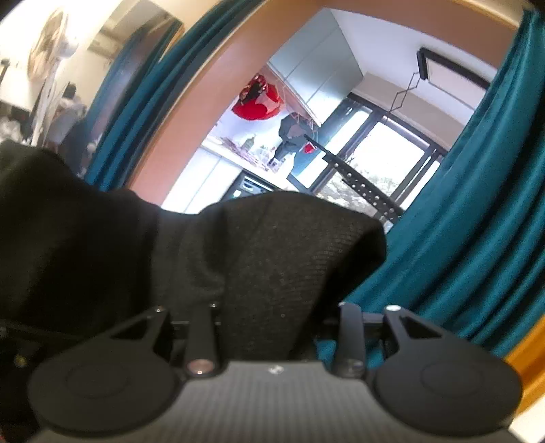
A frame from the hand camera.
Between point (182, 109) and point (270, 130), which is nearer the lens? -> point (182, 109)
Estimate the camera's range to point (193, 66). In feet, please. -> about 3.9 ft
How far is point (225, 102) from me, looking through this camera, in feet? -> about 4.5 ft
For this image, determine the depth of point (289, 177). In feet, please. -> about 8.0 ft
need distance point (270, 130) to point (225, 102)
In feet, please. -> about 2.8 ft
What's the depth to point (188, 54), in feet? -> about 3.7 ft
how about point (298, 325), is it farther than 0.5 ft from the camera
(yes/no) -> no
how far apart point (188, 54) and point (298, 325)
In feet, please. -> about 5.2 ft
